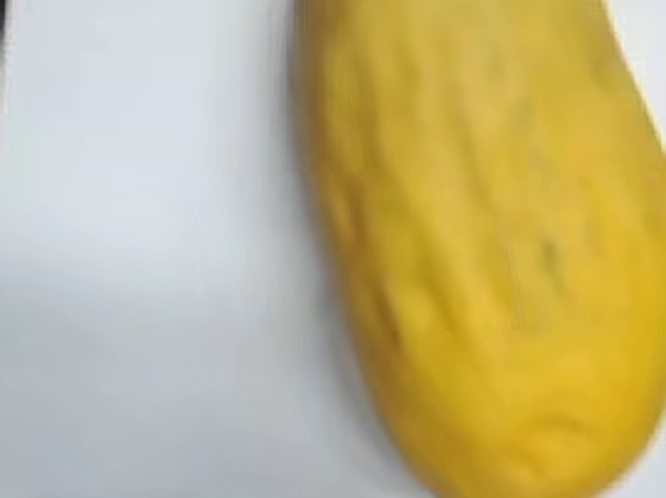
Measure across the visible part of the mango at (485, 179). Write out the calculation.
True size ≈ 5.6 cm
Endpoints: (318, 229), (654, 129)
Size in pixels = sqrt((654 - 318)^2 + (229 - 129)^2) = 351 px
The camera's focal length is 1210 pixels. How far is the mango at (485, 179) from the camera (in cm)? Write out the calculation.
Distance = focal length * true size / size in pixels = 1210 * 5.6 / 351 = 19.3 cm
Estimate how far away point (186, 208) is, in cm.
22.4
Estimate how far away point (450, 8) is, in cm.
18.1
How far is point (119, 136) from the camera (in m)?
0.220
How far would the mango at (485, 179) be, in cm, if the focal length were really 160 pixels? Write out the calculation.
Distance = focal length * true size / size in pixels = 160 * 5.6 / 351 = 2.6 cm
